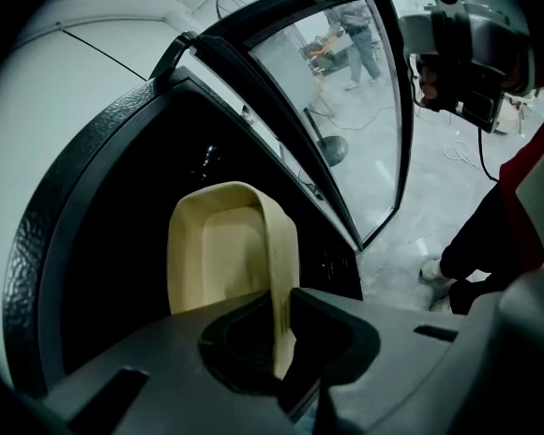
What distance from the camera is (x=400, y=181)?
494 mm

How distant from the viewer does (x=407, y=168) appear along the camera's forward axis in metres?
0.413

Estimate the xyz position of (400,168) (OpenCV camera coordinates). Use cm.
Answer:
(51.2, -20.1, 43.0)

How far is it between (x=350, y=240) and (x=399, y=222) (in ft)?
1.411

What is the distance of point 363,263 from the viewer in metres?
0.765

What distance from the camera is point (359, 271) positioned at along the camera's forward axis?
2.496 ft

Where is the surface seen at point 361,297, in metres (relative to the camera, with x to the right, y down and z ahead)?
(0.518, 0.474, 0.674)

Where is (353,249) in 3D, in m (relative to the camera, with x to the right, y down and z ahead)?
(0.486, 0.196, 0.765)

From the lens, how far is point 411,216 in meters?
0.672

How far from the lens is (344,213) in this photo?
381mm

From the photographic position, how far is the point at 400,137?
31.6 cm

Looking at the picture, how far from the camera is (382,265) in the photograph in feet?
2.285

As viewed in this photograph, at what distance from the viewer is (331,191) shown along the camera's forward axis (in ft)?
0.964
